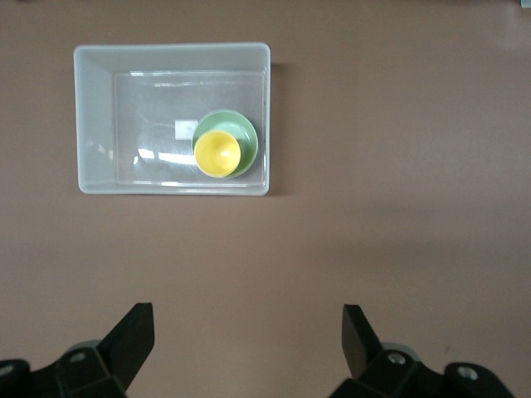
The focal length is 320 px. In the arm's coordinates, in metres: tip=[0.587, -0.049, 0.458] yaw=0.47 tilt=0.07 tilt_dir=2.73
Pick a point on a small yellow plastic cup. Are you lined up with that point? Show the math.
Small yellow plastic cup: pixel (216, 149)
Going straight down, the gripper lands at: (274, 226)
Gap right in the image ≈ -0.092 m
Gap up in the image ≈ 0.140 m
Image right, in the arm's axes = (cos(yaw), sin(yaw)) = (cos(0.47), sin(0.47)) = (0.892, 0.453)
Image up, in the arm's axes = (-sin(yaw), cos(yaw)) = (-0.453, 0.892)
Move = gap right × image right + gap up × image up = -0.092 × (0.892, 0.453) + 0.140 × (-0.453, 0.892) = (-0.145, 0.083) m
Goal = tip + move = (0.587, -0.049) + (-0.145, 0.083) = (0.442, 0.034) m
Distance to move = √((-0.145)² + 0.083²) = 0.167 m
Lined up (within 0.02 m)? 0.167 ≥ 0.02, so no
